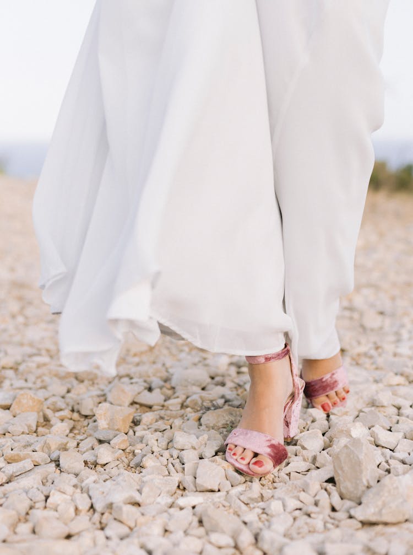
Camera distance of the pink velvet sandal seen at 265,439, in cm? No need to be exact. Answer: It's 131 centimeters away.
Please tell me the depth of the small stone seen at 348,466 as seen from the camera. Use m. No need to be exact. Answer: Around 1.23 meters.
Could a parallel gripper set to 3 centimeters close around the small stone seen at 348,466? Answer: No.
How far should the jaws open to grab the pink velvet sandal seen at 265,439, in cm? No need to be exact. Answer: Around 9 centimeters across.
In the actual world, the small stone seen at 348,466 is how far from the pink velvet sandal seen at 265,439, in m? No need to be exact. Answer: About 0.14 meters, straight-line.
